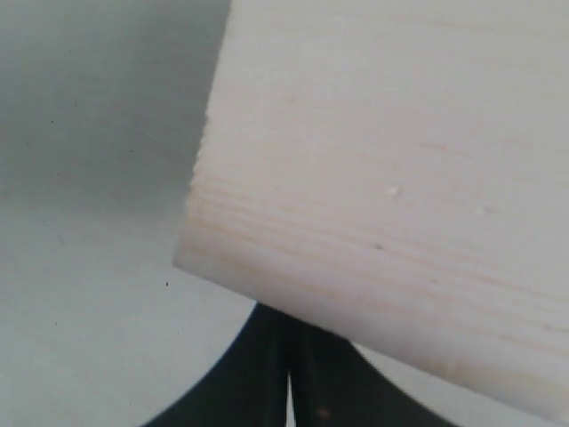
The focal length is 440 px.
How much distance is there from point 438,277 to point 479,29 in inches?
1.68

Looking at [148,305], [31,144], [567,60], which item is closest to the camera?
[567,60]

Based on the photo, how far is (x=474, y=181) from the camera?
7.4cm

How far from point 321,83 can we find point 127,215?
0.157 metres

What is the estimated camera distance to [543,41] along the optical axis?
0.071m

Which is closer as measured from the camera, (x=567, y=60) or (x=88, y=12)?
(x=567, y=60)

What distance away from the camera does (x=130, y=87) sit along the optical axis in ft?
0.698

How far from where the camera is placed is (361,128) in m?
0.081

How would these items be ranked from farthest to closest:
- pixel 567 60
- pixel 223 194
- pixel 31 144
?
pixel 31 144 → pixel 223 194 → pixel 567 60

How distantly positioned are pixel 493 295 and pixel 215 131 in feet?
0.198

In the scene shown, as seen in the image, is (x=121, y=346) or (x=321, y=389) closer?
(x=321, y=389)

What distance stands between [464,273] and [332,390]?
3.0 cm

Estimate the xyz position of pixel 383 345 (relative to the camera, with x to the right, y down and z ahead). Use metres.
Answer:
(0.018, 0.027, 0.080)

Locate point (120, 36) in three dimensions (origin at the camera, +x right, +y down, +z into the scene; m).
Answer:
(-0.079, -0.078, 0.215)

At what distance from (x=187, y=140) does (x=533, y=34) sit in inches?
6.02

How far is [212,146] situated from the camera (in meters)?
0.091

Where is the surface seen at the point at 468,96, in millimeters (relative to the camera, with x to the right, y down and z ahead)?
(31, -17, 75)

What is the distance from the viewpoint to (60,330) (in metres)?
0.231

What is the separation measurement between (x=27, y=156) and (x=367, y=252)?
8.93 inches

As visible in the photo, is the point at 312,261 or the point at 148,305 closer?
the point at 312,261

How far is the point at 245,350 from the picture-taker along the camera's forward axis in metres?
0.084

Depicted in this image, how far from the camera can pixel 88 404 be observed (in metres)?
0.223

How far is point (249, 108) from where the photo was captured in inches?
3.50
